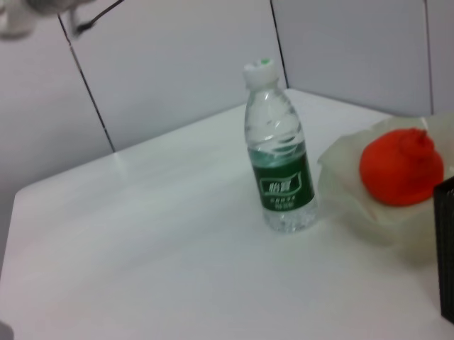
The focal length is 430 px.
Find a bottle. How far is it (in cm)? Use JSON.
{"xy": [273, 129], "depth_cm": 41.9}
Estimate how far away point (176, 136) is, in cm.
86.3
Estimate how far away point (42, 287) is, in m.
0.494
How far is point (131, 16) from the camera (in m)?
0.812
